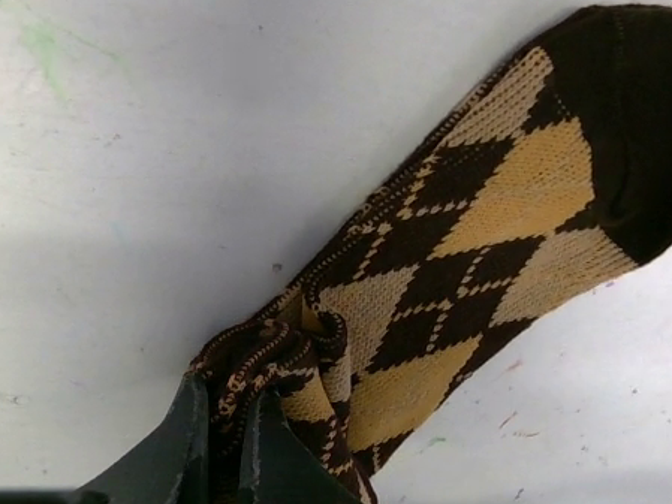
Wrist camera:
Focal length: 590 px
Laterally, the brown-and-tan argyle sock at <578, 162> lies away from the gripper tips by 9 cm to the right.
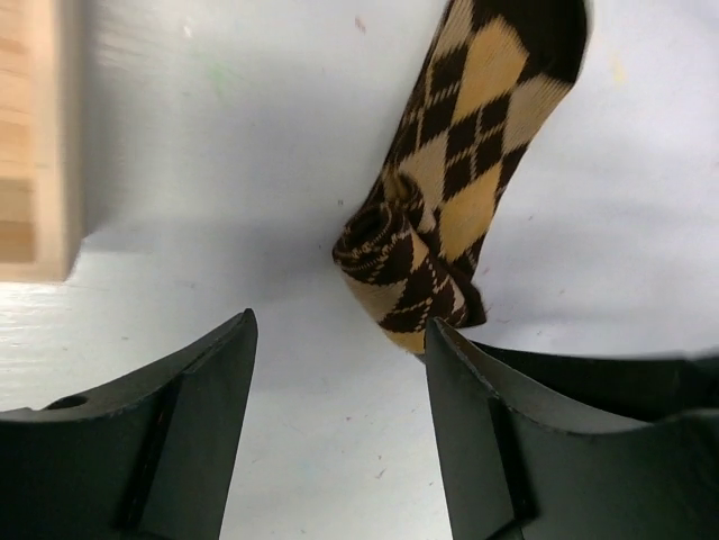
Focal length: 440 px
Laterally, the wooden divider tray at <41, 210> lies away from the gripper tips by 8 cm to the left.
